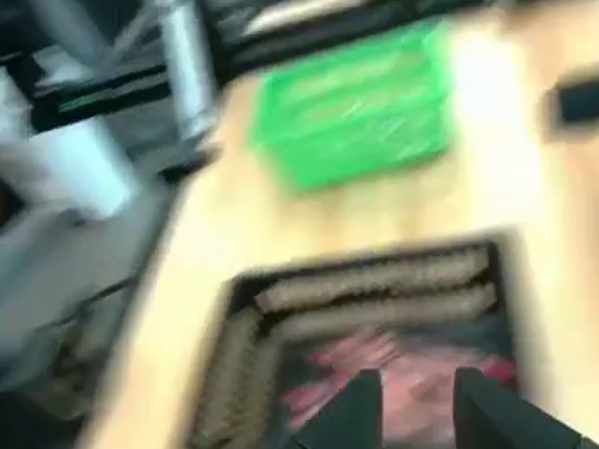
How far is the black tray at pixel (426, 295) in front of your fingers, counting only the gripper's forward direction?
Options: 0.346m | 0.185m
Answer: 0.185m
Does the black tray at pixel (426, 295) sit on the left-hand side of the gripper in this picture?
Options: No | Yes
Answer: No
